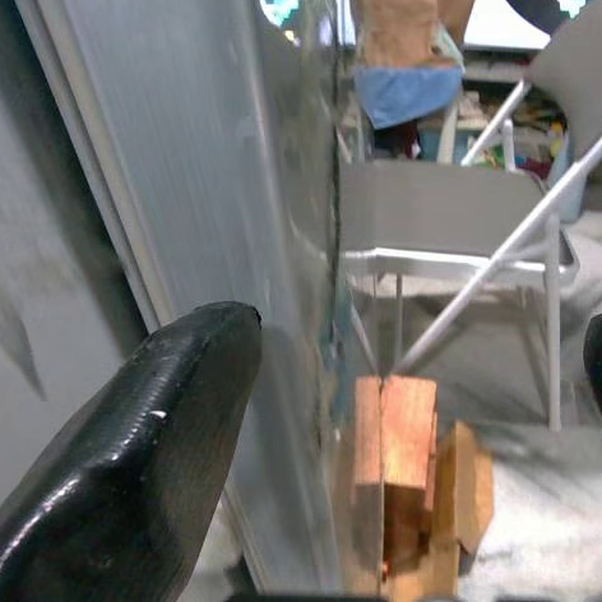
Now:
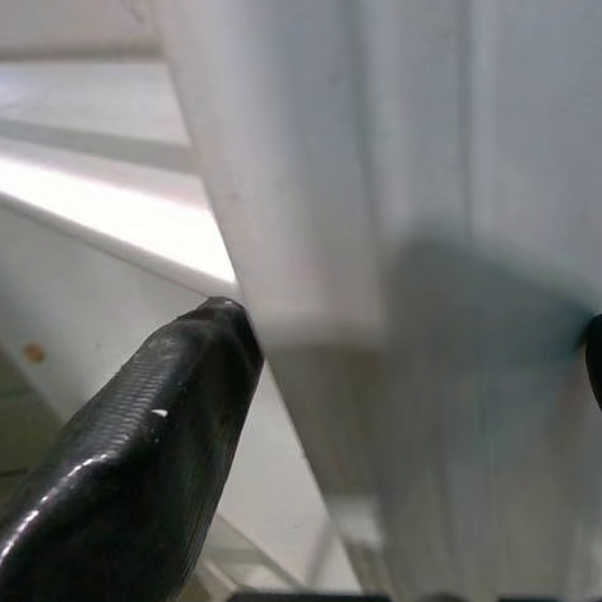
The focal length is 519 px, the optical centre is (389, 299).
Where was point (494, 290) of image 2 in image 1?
out of view
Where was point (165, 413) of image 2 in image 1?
on the gripper
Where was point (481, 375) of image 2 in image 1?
out of view
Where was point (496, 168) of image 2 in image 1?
out of view
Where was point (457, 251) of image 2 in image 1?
out of view
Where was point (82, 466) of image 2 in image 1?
on the gripper
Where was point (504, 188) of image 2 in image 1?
out of view
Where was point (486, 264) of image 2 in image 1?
out of view
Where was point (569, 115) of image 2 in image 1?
out of view
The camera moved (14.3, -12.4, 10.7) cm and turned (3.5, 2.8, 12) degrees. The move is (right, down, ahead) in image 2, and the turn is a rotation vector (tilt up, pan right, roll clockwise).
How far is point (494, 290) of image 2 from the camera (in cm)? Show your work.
Same point in image 1: out of view, so can't triangulate
Depth by eye ≈ 9.0 cm
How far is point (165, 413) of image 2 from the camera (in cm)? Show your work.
Same point in image 1: it moves with the camera, so can't triangulate
Depth by eye ≈ 6.4 cm
